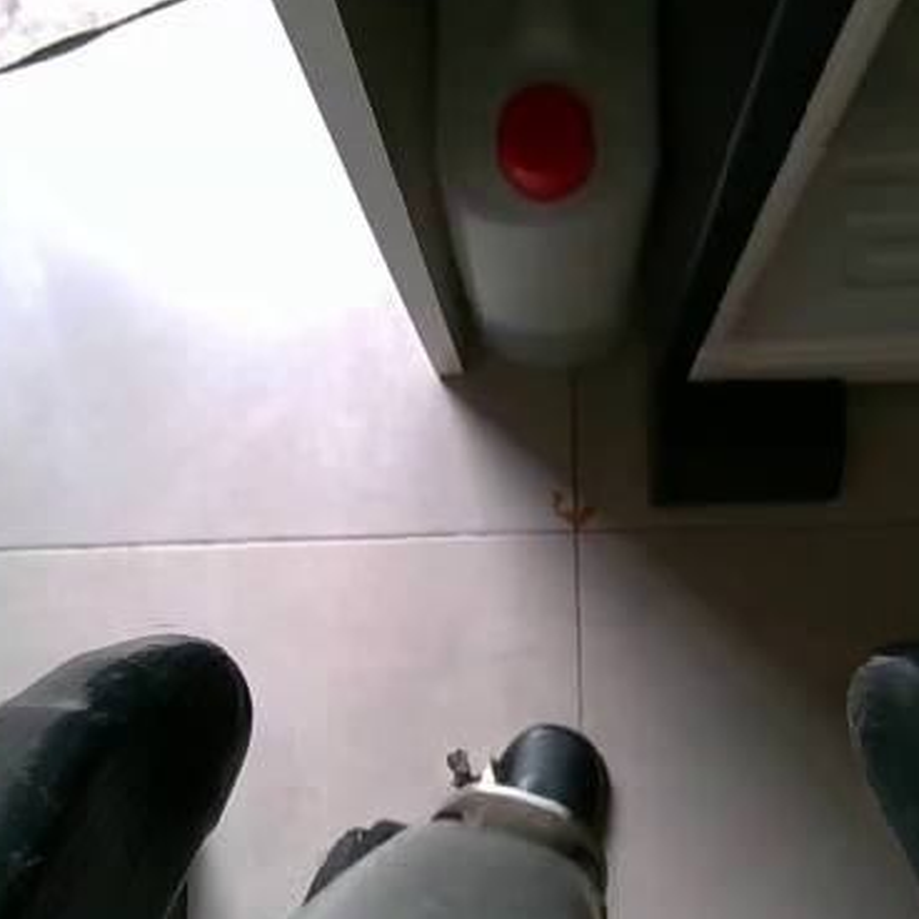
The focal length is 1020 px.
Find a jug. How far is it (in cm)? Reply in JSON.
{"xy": [548, 176], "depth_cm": 41.4}
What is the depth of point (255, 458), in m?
0.666
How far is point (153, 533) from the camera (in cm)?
67.0
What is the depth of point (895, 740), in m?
0.094
